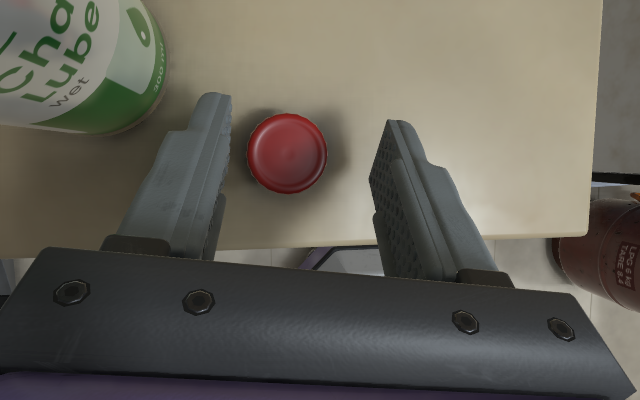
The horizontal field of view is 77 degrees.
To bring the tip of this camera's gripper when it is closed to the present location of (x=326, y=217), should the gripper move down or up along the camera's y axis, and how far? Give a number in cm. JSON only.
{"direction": "down", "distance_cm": 3.1}

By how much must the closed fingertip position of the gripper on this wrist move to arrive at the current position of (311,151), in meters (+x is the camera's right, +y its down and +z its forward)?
(0.002, 0.003, 0.013)

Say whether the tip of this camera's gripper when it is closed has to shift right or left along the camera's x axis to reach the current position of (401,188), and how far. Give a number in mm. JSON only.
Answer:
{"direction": "right", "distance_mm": 29}

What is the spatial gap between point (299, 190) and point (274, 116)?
0.032 m

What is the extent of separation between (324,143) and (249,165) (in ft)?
0.105

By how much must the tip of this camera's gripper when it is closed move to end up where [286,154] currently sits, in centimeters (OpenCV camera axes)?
(-0.8, 0.4, 1.2)

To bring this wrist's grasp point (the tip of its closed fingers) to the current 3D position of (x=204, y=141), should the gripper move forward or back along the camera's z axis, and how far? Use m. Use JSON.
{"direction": "back", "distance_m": 0.040}

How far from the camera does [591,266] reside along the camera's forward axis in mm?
1036

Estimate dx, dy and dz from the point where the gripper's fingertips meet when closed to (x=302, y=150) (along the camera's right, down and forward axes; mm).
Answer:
(-2, 2, 12)

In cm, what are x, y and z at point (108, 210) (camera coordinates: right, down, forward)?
(-9.3, 0.5, 17.7)

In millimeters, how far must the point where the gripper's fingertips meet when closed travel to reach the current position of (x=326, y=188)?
42

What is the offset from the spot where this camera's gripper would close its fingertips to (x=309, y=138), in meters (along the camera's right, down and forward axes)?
(0.001, -0.002, 0.012)

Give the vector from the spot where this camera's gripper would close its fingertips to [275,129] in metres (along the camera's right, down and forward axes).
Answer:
(-0.012, -0.006, 0.010)

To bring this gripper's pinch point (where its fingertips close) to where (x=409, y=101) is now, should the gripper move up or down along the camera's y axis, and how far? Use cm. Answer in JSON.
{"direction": "up", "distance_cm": 2.4}

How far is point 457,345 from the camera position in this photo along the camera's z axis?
0.063 meters

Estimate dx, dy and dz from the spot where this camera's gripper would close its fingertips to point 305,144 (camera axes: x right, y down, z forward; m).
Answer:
(0.000, 0.000, 0.012)

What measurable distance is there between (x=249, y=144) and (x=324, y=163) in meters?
0.031

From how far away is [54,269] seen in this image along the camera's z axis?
0.060 m

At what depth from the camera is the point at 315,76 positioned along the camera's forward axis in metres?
0.183

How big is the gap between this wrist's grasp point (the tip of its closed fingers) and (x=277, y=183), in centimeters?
2.3
